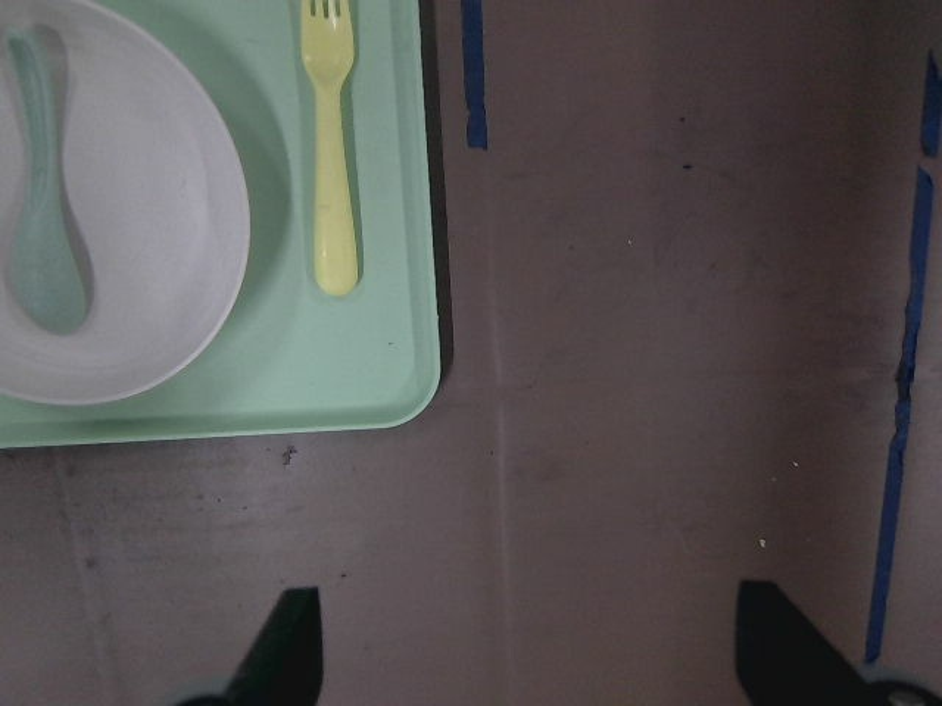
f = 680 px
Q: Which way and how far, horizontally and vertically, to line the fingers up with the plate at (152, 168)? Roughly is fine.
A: left: 7in, up: 5in
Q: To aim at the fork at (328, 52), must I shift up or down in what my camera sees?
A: up
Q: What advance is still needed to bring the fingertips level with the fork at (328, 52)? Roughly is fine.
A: 8in
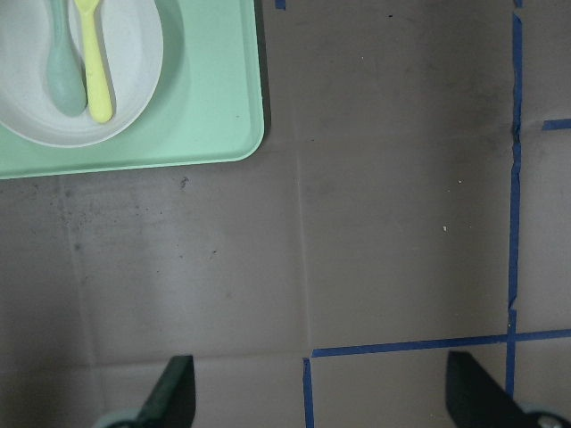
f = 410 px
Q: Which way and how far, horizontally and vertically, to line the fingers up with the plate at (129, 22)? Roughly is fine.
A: left: 7in, up: 9in
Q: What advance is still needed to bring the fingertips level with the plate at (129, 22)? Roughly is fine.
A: 11in
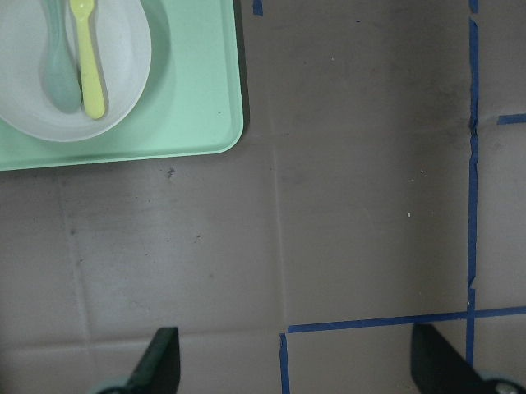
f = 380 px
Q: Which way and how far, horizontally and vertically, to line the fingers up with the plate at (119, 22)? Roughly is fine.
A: left: 7in, up: 9in
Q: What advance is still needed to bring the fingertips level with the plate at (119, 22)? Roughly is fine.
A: 11in
